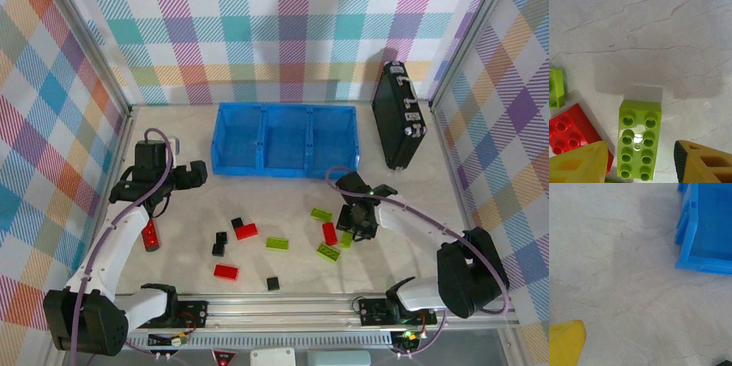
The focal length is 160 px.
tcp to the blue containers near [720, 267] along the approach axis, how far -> 17.5 centimeters
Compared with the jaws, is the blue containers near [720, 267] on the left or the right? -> right
